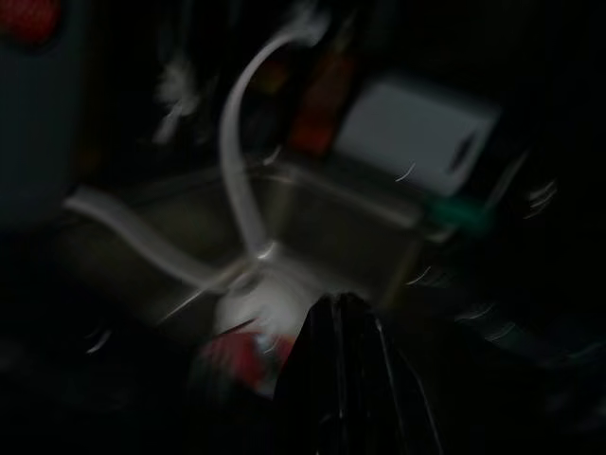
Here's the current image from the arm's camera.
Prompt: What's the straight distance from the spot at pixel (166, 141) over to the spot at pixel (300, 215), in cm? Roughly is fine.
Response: 27 centimeters.

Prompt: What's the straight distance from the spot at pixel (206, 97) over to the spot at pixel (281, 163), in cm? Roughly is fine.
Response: 18 centimeters.

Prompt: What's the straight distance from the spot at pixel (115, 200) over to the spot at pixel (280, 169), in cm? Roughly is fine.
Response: 33 centimeters.

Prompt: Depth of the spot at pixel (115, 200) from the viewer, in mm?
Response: 368 millimeters.

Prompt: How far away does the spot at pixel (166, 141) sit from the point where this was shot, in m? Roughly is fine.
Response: 0.50 meters.

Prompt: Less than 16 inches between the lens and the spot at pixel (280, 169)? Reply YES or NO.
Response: NO.

